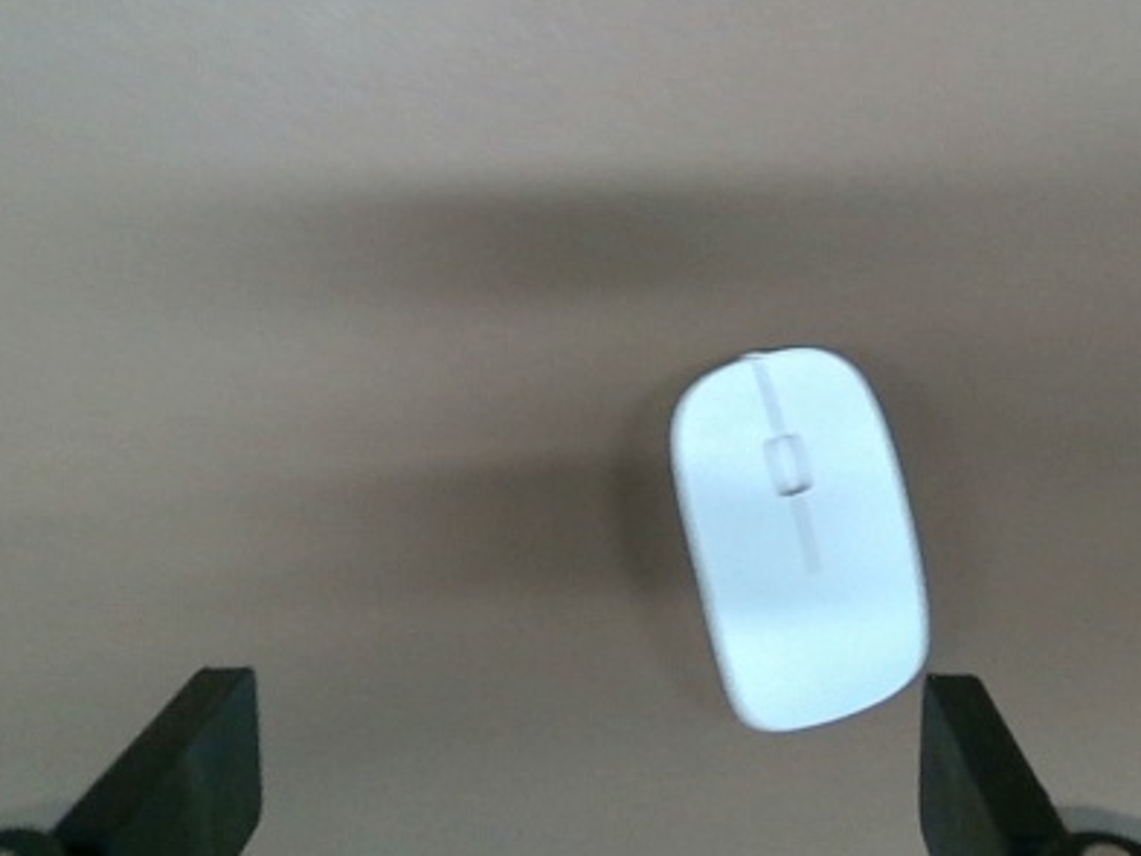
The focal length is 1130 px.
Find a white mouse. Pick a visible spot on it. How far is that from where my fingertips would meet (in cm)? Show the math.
Where the fingertips would meet: at (591, 699), depth ≈ 16.4 cm
White mouse: at (785, 462), depth ≈ 29.6 cm
Forward = object depth - fingertip depth = 29.6 - 16.4 = 13.2 cm
Right of the fingertips ≈ 4.3 cm
Down from the fingertips ≈ -1.3 cm
Distance = sqrt(forward^2 + right^2 + down^2) = sqrt(13.2^2 + 4.3^2 + (-1.3)^2) = 13.9 cm
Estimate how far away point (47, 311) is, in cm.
27.4
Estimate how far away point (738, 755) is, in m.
0.333
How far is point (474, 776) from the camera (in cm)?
31.9
